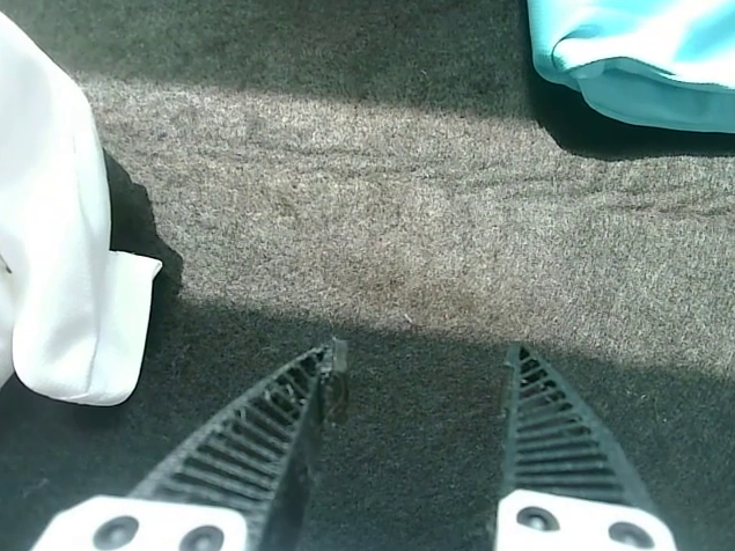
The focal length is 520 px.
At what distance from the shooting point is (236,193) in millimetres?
218

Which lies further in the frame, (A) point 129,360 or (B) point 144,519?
(A) point 129,360

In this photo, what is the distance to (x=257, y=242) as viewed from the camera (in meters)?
0.214

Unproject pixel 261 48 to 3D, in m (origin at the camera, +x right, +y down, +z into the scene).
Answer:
(-0.047, -0.101, 0.232)

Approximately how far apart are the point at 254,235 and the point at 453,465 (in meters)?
0.119

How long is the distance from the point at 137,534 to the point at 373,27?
222mm

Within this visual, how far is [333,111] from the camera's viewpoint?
22.7cm

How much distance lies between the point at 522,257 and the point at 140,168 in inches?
6.42

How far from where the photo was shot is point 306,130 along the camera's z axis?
0.738 feet

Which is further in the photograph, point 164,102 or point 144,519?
point 164,102

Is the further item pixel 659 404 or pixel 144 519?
pixel 659 404

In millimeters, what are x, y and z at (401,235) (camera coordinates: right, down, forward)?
(14, -16, 216)

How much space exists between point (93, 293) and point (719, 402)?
23.3 centimetres

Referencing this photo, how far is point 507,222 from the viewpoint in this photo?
0.218 m

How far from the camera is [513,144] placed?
0.225 meters

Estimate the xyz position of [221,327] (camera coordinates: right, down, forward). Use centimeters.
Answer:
(-5.8, 2.0, 20.7)

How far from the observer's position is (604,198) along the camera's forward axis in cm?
22.1

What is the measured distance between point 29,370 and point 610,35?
0.234 metres

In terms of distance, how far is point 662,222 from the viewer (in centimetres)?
21.9

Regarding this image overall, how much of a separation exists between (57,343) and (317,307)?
0.090 m

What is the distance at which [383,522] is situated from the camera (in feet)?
0.639
